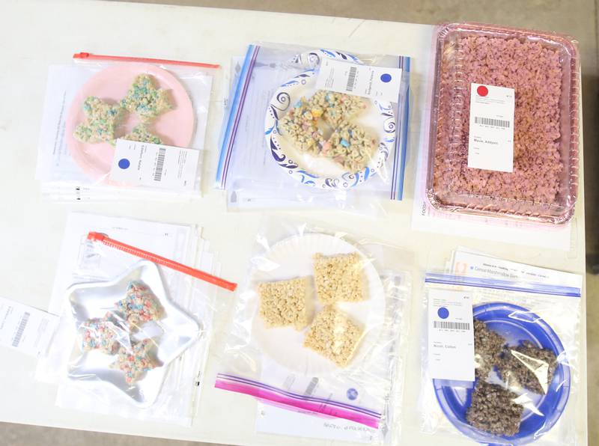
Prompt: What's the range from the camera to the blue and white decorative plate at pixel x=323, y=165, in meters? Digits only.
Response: 0.87

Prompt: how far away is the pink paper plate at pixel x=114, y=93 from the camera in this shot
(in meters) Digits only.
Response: 0.92

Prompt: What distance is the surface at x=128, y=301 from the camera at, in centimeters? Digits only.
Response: 86

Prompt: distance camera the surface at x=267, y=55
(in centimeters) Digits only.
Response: 92

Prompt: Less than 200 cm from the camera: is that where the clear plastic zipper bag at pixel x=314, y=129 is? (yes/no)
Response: Yes.

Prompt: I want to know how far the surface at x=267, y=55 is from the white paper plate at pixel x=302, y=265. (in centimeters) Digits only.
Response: 31

